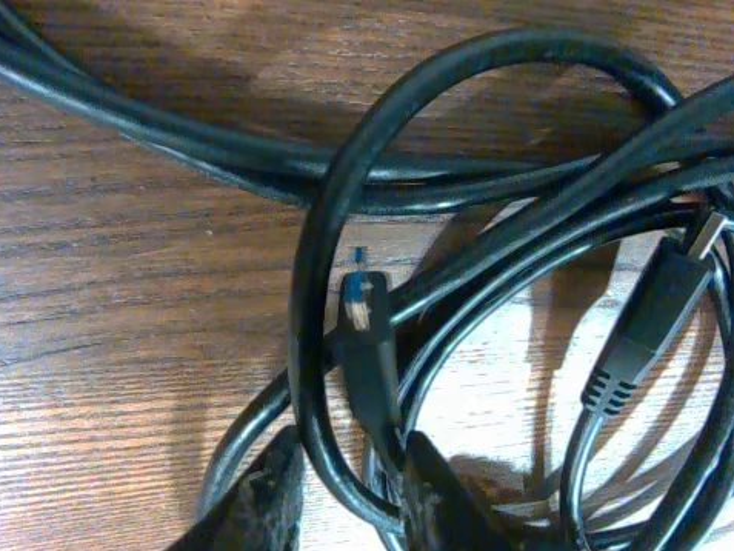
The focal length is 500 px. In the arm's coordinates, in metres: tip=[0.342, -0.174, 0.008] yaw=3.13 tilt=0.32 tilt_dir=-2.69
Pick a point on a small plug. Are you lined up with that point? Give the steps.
Small plug: pixel (677, 271)
Going straight down, the gripper lands at: (334, 399)
Error right in the image ≈ 0.076 m
Error up in the image ≈ 0.029 m
Image right, in the arm's axes = (cos(yaw), sin(yaw)) = (cos(3.13), sin(3.13)) = (-1.000, 0.012)
Image up, in the arm's axes = (-sin(yaw), cos(yaw)) = (-0.012, -1.000)
Move = error right × image right + error up × image up = 0.076 × (-1.000, 0.012) + 0.029 × (-0.012, -1.000) = (-0.076, -0.028) m
Target = tip + move = (0.342, -0.174) + (-0.076, -0.028) = (0.266, -0.202) m
Distance to move = √((-0.076)² + (-0.028)²) = 0.081 m
Lined up (within 0.02 m)? 0.081 ≥ 0.02, so no
